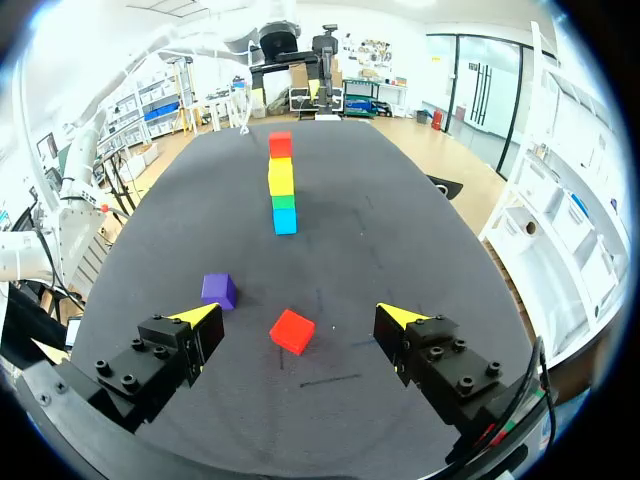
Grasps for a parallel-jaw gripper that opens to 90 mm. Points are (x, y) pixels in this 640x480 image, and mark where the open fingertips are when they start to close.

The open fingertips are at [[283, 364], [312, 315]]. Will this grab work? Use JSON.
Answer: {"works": true}

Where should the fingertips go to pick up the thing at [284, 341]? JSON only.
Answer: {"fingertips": [[270, 324], [318, 349]]}

